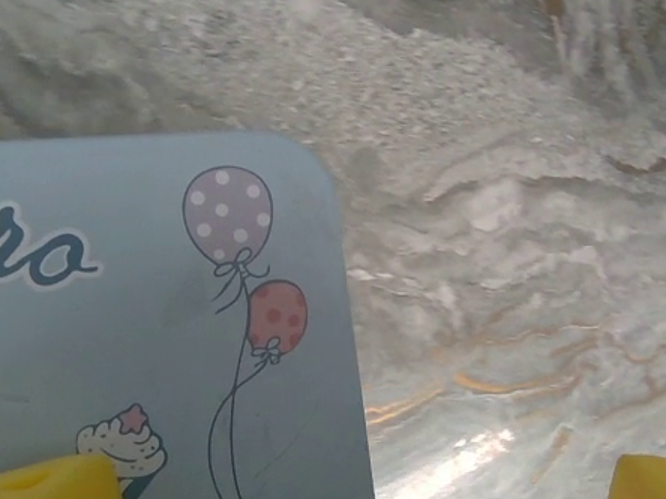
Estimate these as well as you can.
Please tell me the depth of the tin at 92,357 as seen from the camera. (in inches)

3.8 in

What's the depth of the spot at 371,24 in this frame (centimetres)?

19.6 cm

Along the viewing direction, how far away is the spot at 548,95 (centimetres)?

21.6 cm

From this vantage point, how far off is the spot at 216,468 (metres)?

0.100 m

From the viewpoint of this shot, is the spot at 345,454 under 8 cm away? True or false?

False

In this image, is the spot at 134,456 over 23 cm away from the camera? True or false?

False

